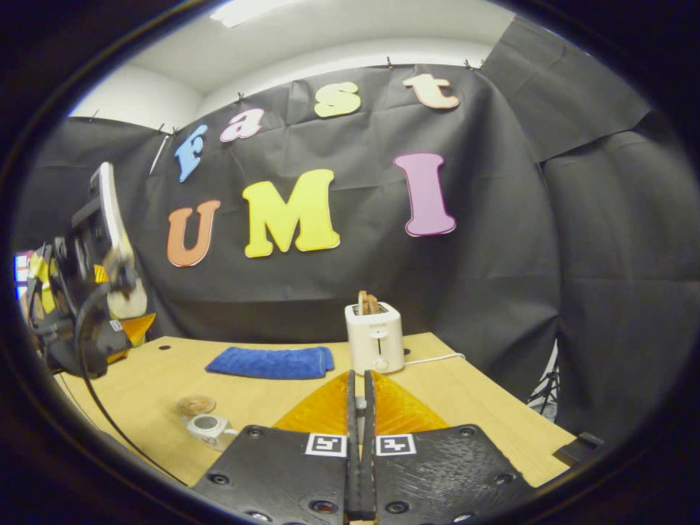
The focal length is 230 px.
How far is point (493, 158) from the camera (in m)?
0.607
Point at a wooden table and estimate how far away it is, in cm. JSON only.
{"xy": [477, 408], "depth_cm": 29.2}
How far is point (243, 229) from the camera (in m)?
0.785
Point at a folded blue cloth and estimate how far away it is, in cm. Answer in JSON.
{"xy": [269, 362], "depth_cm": 56.3}
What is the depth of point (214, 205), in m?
0.808
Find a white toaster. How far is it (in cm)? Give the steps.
Position in the image: (373, 337)
Edges: (348, 337), (402, 332)
Span in the image = √((402 - 348)² + (337 - 332)²) = 54 px
Actual span ≈ 12.2 cm
Distance = focal length · actual span / span in the image = 230 · 12.2 / 54 = 52.0 cm
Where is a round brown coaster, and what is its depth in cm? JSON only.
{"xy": [196, 403], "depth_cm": 31.7}
